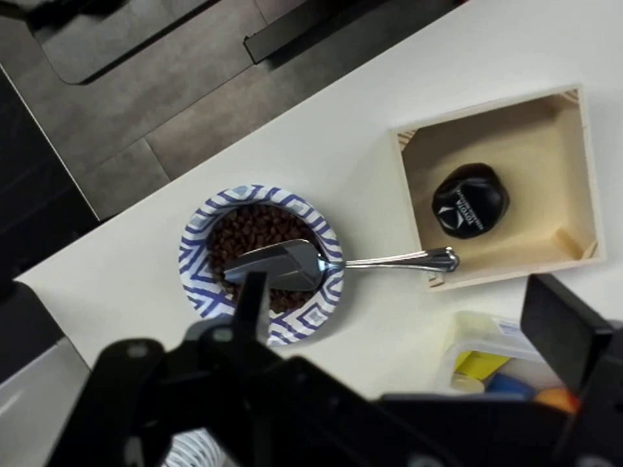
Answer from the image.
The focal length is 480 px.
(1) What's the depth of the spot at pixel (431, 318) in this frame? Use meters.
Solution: 0.45 meters.
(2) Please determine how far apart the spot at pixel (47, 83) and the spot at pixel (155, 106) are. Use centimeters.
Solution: About 35 centimeters, straight-line.
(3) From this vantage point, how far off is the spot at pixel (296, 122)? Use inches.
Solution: 17 inches from the camera.
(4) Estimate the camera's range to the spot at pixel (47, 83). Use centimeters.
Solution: About 141 centimeters from the camera.
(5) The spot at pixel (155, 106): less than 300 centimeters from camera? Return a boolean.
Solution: true
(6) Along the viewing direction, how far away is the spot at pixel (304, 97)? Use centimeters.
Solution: 131 centimeters, roughly.
